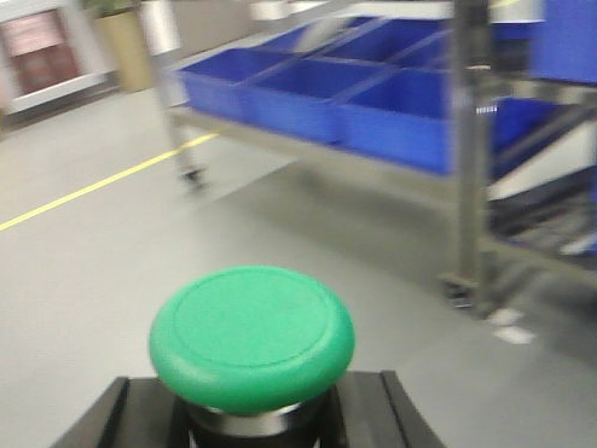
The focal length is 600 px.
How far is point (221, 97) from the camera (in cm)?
220.9
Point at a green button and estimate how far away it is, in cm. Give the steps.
Pixel: (253, 338)
Edges: (150, 340), (353, 340)
Size in pixels = 353 − 150 = 203 px
Physical size ≈ 3.6 cm
Distance = focal length × physical size ÷ size in pixels = 600 × 3.6 ÷ 203 = 10.6 cm
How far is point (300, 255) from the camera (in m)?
2.10
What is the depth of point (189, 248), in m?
2.28
